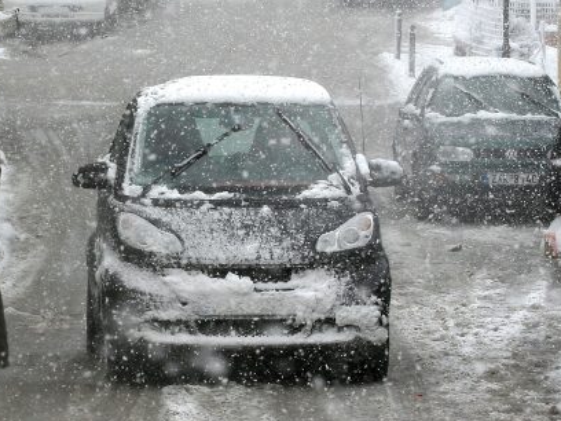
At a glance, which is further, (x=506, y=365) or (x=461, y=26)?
(x=461, y=26)

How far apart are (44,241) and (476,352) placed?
19.8ft

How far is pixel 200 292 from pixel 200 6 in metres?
32.0

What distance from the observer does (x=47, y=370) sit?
37.7 ft

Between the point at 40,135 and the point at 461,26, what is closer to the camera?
the point at 40,135

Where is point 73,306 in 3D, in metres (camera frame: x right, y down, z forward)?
(-1.52, 0.70, 14.18)

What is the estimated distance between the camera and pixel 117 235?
10906mm

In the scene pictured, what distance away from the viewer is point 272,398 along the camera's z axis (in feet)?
34.4

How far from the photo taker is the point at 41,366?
1165cm

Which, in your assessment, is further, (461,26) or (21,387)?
(461,26)

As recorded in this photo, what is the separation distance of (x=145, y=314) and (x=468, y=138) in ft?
27.3

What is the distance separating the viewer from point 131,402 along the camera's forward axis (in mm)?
10358

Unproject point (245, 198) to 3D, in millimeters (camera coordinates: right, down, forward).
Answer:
(-197, -66, 10886)

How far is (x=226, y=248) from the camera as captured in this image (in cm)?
1068

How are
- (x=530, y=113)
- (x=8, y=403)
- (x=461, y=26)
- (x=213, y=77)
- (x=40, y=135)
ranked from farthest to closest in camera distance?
(x=461, y=26)
(x=40, y=135)
(x=530, y=113)
(x=213, y=77)
(x=8, y=403)

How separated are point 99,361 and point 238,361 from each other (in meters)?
0.92

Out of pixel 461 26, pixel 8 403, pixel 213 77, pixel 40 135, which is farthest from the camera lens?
pixel 461 26

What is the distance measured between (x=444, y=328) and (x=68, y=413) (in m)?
3.66

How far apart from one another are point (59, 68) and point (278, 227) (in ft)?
66.5

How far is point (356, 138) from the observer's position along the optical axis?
23.7 m

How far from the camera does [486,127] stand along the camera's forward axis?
61.1 feet

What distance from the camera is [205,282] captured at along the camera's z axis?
10.6 meters

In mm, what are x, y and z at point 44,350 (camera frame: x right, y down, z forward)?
(-1510, 895, 12315)
